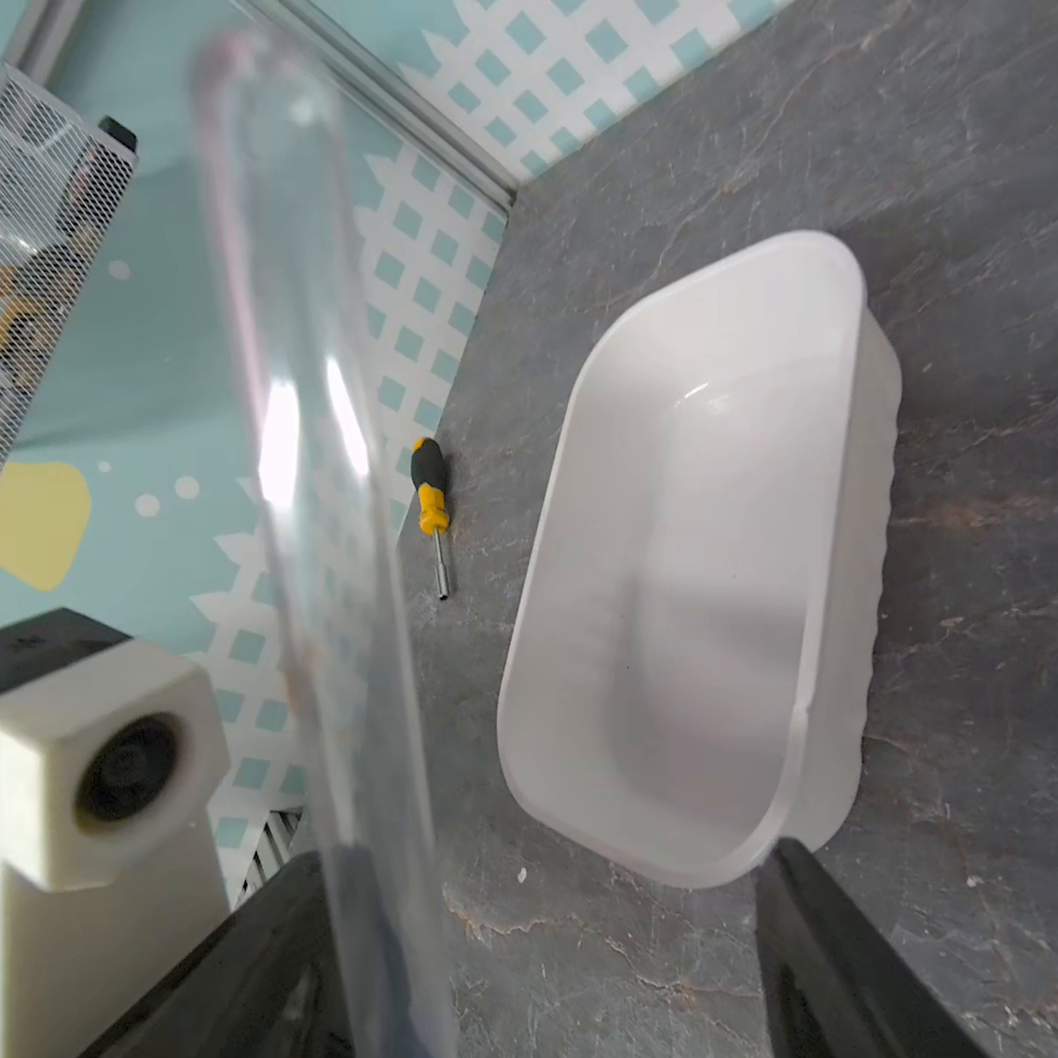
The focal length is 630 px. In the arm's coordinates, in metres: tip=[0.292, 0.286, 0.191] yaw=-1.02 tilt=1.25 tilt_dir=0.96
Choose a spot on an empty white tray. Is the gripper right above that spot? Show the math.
Empty white tray: pixel (834, 484)
Where the gripper would land: (998, 953)
Offset right in the picture ≈ 0.018 m (measured parallel to the ground, though from here the point appears left of the landing spot)
Offset up in the picture ≈ 0.124 m
Picture right, in the arm's axes = (cos(yaw), sin(yaw)) = (cos(-1.02), sin(-1.02)) = (0.523, -0.852)
Picture up, in the arm's axes = (-sin(yaw), cos(yaw)) = (0.852, 0.523)
Move = offset right × picture right + offset up × picture up = 0.018 × (0.523, -0.852) + 0.124 × (0.852, 0.523) = (0.115, 0.050) m
Goal = tip + move = (0.292, 0.286) + (0.115, 0.050) = (0.407, 0.336) m
Length of the move = √(0.115² + 0.050²) = 0.125 m
Lined up (within 0.02 m)? 0.125 ≥ 0.02, so no
